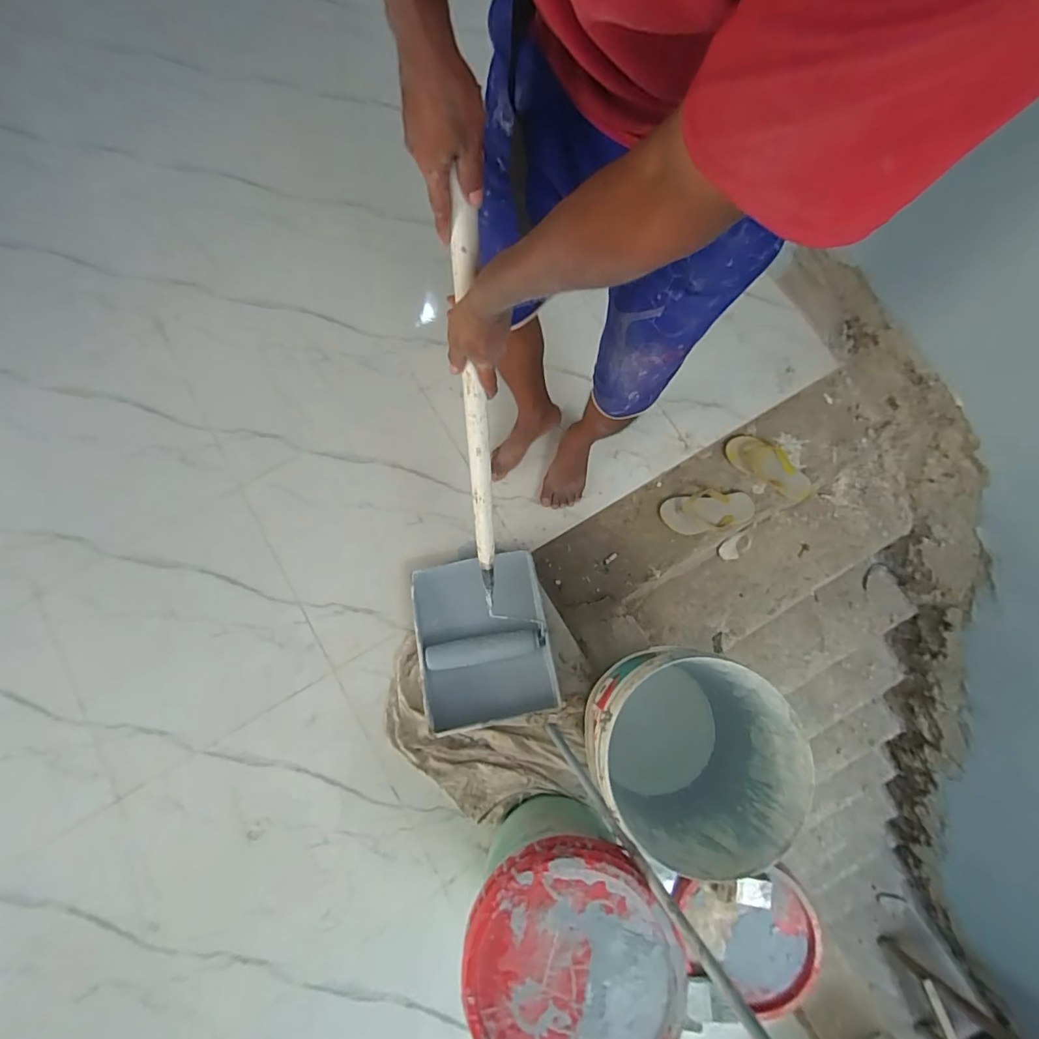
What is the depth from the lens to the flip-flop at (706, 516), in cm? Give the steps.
Edges: (659, 518), (754, 503)
True size parallel to the image plane ≈ 23.9 cm
Size in the image = √((754 − 659)² + (518 − 503)²) = 96 px
Focal length ≈ 500 px
Distance = focal length × true size / size in the image = 500 × 23.9 / 96 = 124.5 cm
